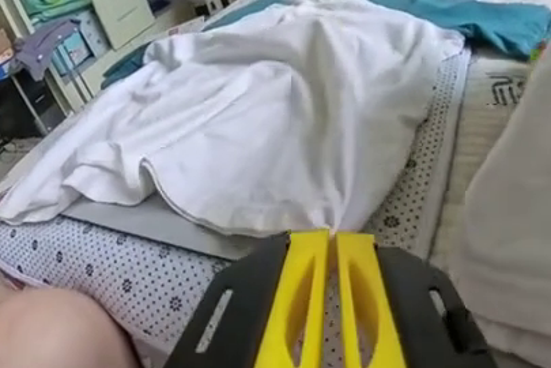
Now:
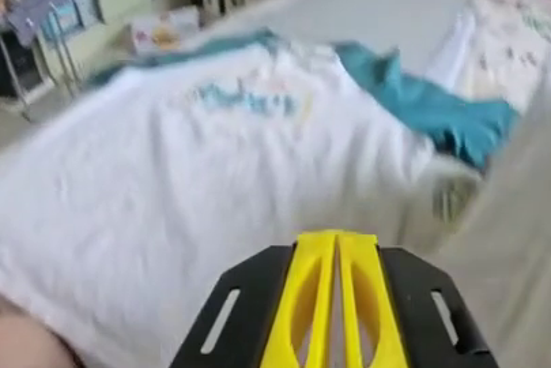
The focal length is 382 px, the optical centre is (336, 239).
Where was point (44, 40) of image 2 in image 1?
[58, 75]
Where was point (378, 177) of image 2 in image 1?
[426, 82]
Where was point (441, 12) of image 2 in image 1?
out of view
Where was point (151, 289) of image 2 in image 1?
[184, 230]
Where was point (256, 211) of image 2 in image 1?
[296, 132]
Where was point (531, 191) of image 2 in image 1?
out of view
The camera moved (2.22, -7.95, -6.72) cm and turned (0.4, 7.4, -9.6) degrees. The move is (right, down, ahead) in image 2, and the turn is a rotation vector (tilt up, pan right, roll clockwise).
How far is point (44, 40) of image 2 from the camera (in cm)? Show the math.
Match in image 1: (58, 75)
Lens distortion: too large to triangulate
Estimated depth ≈ 162.0 cm
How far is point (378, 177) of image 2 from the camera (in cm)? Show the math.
Match in image 1: (426, 82)
Lens distortion: too large to triangulate
Estimated depth ≈ 47.8 cm
